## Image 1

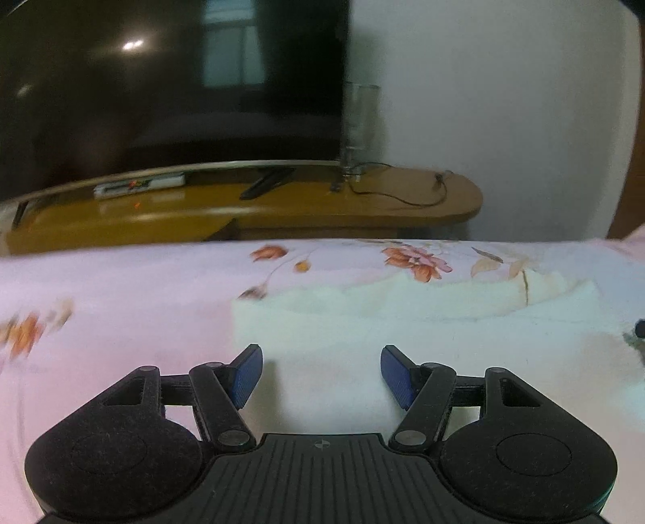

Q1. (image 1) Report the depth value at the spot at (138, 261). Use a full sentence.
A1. The spot at (138, 261) lies at roughly 0.266 m from the camera.

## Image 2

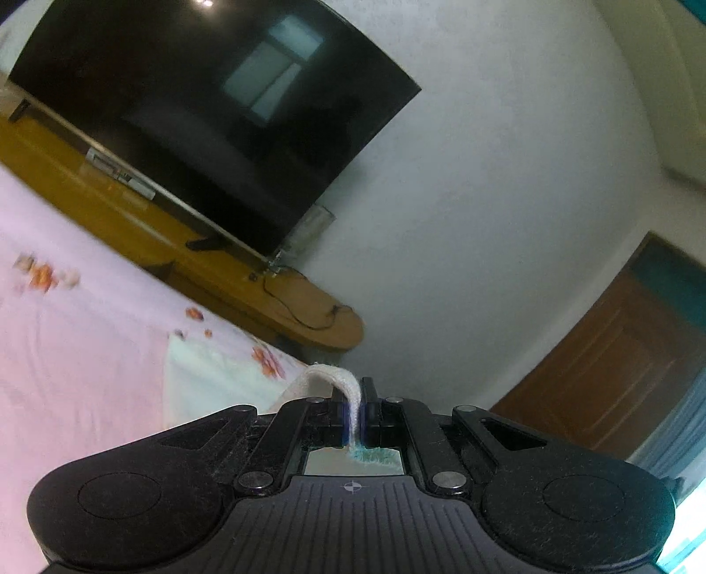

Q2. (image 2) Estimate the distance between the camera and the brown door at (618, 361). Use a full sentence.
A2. The estimated depth of the brown door at (618, 361) from the camera is 1.382 m.

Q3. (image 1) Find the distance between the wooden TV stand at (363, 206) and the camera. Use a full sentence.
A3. The wooden TV stand at (363, 206) has a depth from the camera of 0.635 m.

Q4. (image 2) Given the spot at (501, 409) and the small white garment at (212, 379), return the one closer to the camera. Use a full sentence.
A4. Depth-wise, of the spot at (501, 409) and the small white garment at (212, 379), the nearer is the small white garment at (212, 379).

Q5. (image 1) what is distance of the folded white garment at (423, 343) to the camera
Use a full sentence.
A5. The estimated depth of the folded white garment at (423, 343) from the camera is 0.201 m.

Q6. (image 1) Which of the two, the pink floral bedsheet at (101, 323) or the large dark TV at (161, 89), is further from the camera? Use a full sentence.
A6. Of the pink floral bedsheet at (101, 323) and the large dark TV at (161, 89), the more remote from the camera is the large dark TV.

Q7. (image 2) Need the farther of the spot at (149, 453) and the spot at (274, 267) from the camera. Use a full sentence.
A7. Of the spot at (149, 453) and the spot at (274, 267), the one farther from the camera is the spot at (274, 267).

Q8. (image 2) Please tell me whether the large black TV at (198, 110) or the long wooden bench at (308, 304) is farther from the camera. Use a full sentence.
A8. Of the pair the large black TV at (198, 110) and the long wooden bench at (308, 304), the one farther out is the long wooden bench.

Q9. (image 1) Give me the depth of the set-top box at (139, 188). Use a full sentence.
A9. In camera coordinates, the set-top box at (139, 188) has a depth of 0.654 m.

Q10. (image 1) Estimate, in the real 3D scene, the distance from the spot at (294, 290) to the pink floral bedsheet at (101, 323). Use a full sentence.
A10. Between the spot at (294, 290) and the pink floral bedsheet at (101, 323), the distance is 0.161 m.

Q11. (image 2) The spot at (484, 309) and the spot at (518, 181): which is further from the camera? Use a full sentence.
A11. Between the spot at (484, 309) and the spot at (518, 181), the more distant from the lens is the spot at (484, 309).

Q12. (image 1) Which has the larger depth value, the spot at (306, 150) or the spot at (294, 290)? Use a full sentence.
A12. Looking at the spot at (306, 150) and the spot at (294, 290), the one further back is the spot at (306, 150).

